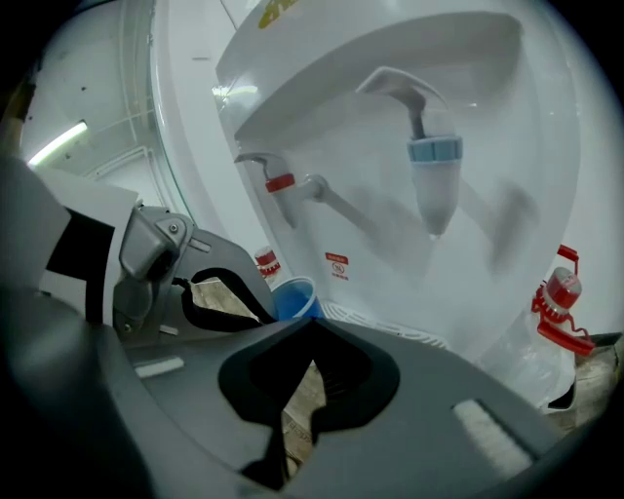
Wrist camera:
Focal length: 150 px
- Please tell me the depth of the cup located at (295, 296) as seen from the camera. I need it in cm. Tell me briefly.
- Around 17 cm.
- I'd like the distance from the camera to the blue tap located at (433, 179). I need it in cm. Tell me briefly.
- Maybe 5 cm.
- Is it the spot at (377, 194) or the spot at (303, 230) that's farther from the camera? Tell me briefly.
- Farther: the spot at (303, 230)
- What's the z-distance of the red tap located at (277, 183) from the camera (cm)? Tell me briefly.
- The depth is 11 cm.
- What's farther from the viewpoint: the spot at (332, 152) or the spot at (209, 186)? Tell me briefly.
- The spot at (209, 186) is the more distant one.
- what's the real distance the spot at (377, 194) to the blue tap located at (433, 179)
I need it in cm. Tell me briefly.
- I'd say 7 cm.
